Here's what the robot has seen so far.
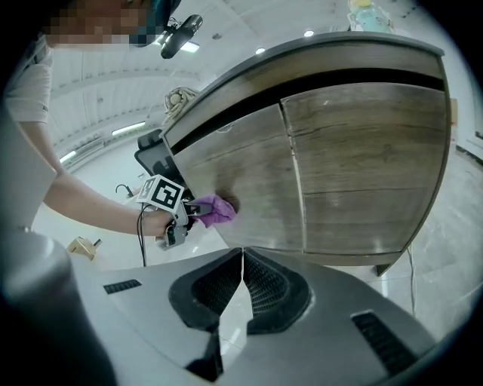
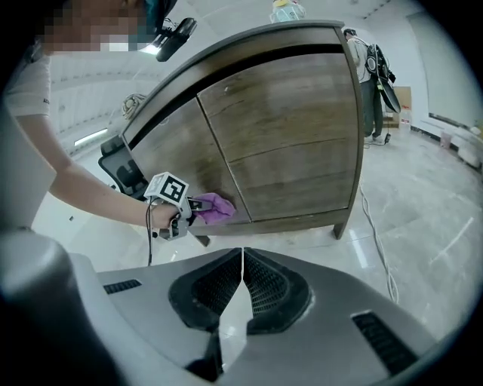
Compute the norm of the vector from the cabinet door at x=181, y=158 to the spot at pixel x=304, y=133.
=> Roughly 35.9 centimetres
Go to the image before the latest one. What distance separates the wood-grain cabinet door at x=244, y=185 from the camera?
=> Roughly 30.5 centimetres
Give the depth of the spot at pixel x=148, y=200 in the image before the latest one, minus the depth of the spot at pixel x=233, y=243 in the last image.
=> -45.8 centimetres
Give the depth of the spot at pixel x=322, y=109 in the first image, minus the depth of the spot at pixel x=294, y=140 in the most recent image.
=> -10.8 centimetres
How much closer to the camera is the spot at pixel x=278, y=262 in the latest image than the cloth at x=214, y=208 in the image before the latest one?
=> 27.9 centimetres
